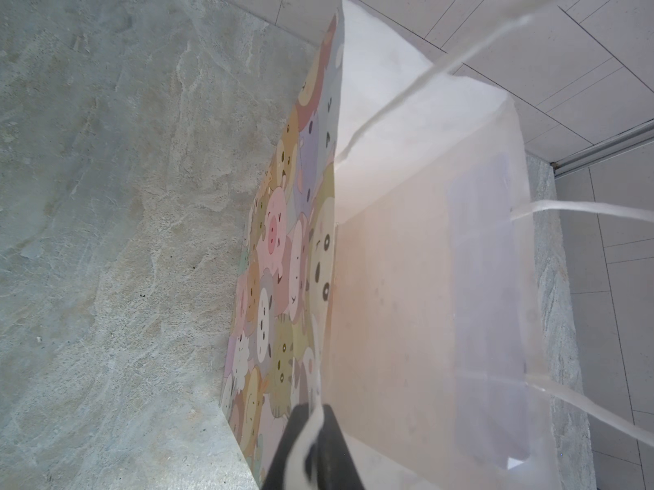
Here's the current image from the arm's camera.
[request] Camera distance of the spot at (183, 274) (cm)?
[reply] 30.3 cm
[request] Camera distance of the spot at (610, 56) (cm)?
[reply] 52.0 cm
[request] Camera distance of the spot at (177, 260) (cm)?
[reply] 30.3 cm
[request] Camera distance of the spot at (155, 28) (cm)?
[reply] 35.3 cm
